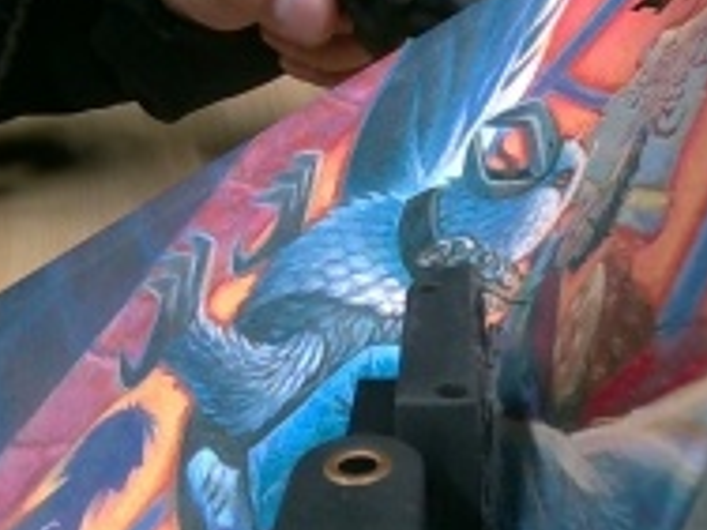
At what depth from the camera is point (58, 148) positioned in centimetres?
39.2

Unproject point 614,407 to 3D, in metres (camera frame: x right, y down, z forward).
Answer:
(0.025, 0.014, 0.076)

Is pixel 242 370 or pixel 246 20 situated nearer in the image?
pixel 242 370

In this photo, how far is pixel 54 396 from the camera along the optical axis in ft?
0.561

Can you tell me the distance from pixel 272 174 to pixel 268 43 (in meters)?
0.122

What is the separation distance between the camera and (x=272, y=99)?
1.252 ft

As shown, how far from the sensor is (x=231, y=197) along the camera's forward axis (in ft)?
0.590

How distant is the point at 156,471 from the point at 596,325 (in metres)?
0.078

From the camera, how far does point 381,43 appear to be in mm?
220

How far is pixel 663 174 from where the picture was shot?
0.081 meters

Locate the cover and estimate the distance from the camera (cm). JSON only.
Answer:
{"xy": [291, 313], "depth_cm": 14.4}

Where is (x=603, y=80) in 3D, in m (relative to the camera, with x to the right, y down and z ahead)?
(0.042, -0.031, 0.132)

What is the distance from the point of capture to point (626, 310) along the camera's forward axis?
3.14 inches

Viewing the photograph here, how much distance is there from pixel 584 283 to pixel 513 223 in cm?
3.8

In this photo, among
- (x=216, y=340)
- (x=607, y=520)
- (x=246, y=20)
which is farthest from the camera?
(x=246, y=20)

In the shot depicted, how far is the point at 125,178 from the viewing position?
0.361 m

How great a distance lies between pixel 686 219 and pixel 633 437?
0.021m

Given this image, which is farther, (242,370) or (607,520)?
(242,370)
